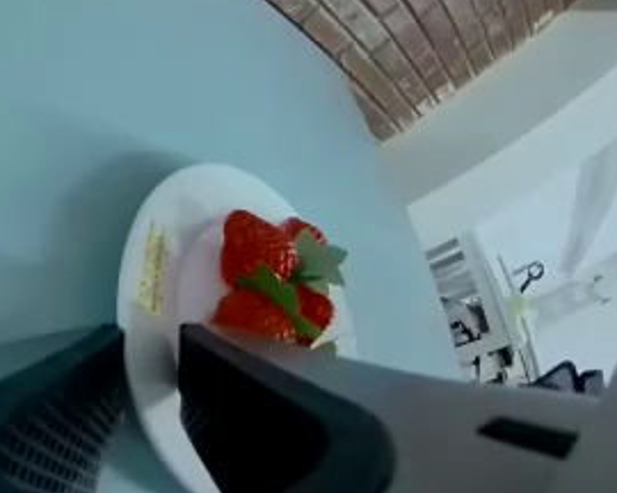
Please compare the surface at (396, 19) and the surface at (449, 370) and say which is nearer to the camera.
The surface at (449, 370).
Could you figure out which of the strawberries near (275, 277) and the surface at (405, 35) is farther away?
The surface at (405, 35).
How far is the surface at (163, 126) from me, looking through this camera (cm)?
17.0 cm.
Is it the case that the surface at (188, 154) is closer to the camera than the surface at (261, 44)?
Yes.
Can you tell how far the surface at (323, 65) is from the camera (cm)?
56.2 cm.
